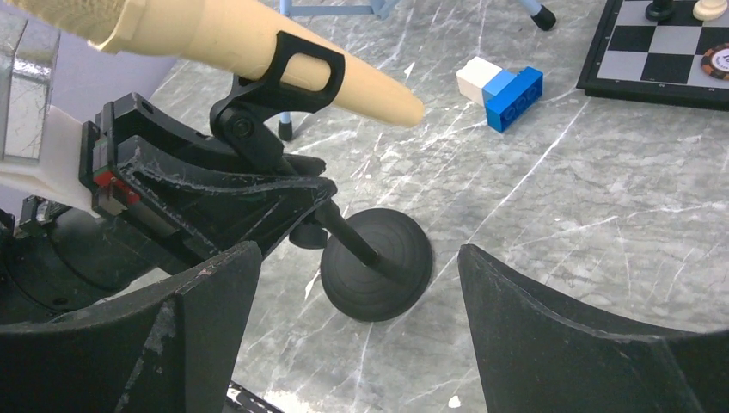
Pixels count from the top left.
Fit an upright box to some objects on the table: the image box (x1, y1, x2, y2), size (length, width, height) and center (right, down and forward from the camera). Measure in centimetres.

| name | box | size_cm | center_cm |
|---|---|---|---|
| blue toy brick | [485, 67, 543, 133] | [6.6, 2.2, 3.2] | [15.7, -10.9, 38.6] |

